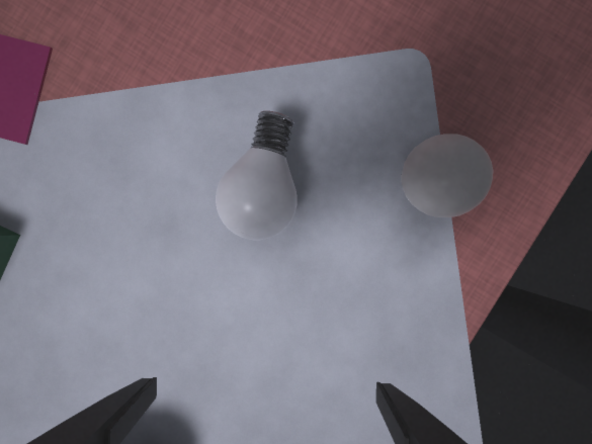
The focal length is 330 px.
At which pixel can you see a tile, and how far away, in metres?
[5, 84], 0.257 metres

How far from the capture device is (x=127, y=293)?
25.8 centimetres

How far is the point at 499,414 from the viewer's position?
0.855 meters

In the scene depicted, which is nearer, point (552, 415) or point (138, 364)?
point (138, 364)

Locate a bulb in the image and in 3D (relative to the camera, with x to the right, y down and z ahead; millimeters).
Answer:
[260, 183], at (-22, -24, 201)

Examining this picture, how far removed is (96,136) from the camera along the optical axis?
10.17 inches

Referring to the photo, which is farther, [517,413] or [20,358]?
[517,413]

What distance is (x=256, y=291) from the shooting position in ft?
0.838

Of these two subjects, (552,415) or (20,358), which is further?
(552,415)

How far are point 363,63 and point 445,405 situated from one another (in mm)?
272

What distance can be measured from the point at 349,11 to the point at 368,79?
55 millimetres

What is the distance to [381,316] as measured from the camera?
25.3 cm

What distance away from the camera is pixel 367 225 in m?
0.254

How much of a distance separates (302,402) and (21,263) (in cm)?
24.8

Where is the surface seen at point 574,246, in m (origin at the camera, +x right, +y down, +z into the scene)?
(0.723, 0.063, 0.851)

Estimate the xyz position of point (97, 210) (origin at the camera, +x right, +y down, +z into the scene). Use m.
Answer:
(-0.157, -0.009, 0.258)

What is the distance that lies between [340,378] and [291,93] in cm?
22.6

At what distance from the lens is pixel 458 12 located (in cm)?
25.3

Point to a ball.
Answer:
[446,175]

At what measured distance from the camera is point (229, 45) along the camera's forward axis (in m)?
0.257
